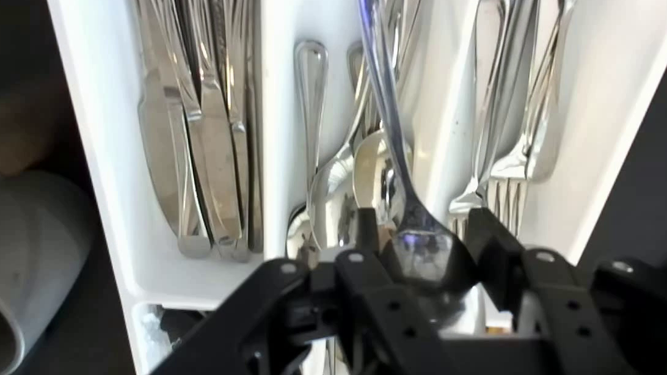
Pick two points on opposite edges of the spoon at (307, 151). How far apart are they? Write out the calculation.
Actual span ≈ 13.0 cm
Opposite edges: (303, 249), (312, 41)
Span in pixels = √((312 - 303)² + (249 - 41)²) = 208 px
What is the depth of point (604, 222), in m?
0.317
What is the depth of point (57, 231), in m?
0.265
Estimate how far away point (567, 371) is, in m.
0.076
